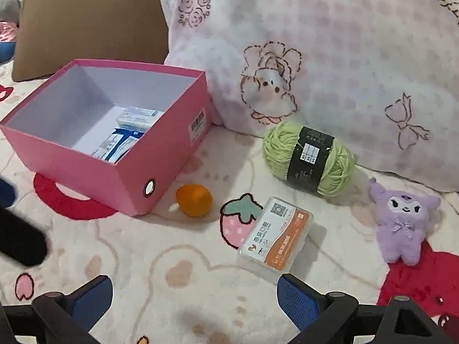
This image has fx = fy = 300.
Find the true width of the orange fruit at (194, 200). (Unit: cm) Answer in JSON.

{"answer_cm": 4.8}

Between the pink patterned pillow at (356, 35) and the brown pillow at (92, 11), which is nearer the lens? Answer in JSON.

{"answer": "pink patterned pillow"}

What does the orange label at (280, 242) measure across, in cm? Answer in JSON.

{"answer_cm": 5.6}

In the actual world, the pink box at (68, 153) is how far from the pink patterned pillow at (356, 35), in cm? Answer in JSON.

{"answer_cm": 41.4}

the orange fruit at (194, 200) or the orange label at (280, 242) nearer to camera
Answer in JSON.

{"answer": "orange label"}

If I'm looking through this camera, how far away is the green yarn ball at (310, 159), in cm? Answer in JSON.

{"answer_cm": 33.2}

